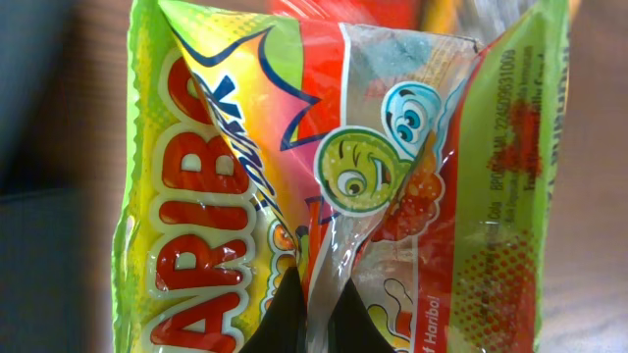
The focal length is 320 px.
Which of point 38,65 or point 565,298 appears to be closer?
point 38,65

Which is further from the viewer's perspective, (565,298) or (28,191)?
(565,298)

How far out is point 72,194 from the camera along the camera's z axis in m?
0.235

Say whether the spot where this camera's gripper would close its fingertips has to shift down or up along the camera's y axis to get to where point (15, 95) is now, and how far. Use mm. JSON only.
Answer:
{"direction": "up", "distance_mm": 84}

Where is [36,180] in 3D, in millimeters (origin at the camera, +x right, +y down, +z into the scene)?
(-183, 4, 211)

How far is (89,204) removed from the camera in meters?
0.252

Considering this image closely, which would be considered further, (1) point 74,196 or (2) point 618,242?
(2) point 618,242

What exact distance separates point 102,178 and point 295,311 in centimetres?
25.0

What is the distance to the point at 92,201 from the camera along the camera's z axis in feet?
0.833

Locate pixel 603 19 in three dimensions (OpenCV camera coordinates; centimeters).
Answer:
(22.9, -12.2, 24.7)

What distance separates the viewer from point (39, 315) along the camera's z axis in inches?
8.47

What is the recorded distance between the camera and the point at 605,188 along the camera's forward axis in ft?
0.849

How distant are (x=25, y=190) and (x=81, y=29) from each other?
4.85 inches

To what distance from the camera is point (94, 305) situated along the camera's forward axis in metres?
0.263

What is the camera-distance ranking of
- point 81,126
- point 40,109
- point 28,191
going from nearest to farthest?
point 28,191
point 40,109
point 81,126

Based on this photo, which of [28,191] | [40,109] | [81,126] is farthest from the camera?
[81,126]

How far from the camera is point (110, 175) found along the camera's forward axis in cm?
25.3

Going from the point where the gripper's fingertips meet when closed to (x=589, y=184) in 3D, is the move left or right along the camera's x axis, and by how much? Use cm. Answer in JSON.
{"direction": "right", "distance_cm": 22.8}

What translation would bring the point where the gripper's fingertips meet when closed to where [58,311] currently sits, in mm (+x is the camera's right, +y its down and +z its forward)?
(-184, 65, 135)

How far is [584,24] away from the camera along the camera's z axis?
247mm

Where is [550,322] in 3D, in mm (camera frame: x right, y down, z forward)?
(204, 125, 268)

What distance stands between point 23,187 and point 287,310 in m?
0.222

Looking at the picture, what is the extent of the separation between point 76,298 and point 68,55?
0.185m

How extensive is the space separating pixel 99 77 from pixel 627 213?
0.440 metres

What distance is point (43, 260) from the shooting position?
0.706 ft

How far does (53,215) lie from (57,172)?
3.2 cm

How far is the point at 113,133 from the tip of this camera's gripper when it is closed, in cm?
23.1
